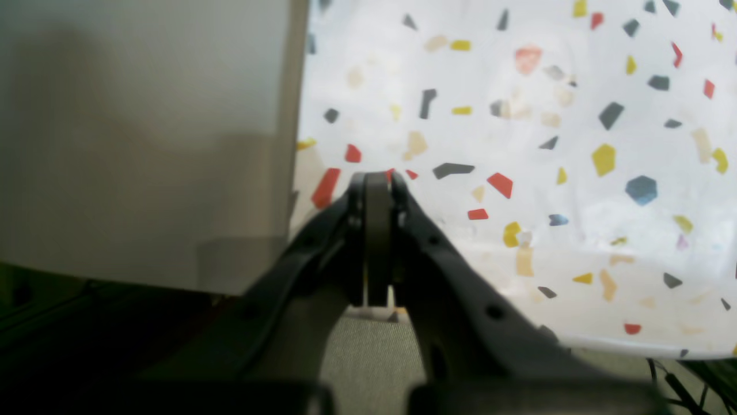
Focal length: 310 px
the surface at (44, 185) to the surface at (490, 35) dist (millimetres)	250
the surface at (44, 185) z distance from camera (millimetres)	171
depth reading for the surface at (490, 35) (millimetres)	146
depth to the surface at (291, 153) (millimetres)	161
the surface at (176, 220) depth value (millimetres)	171
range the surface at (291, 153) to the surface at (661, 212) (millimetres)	186
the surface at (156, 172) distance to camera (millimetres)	167
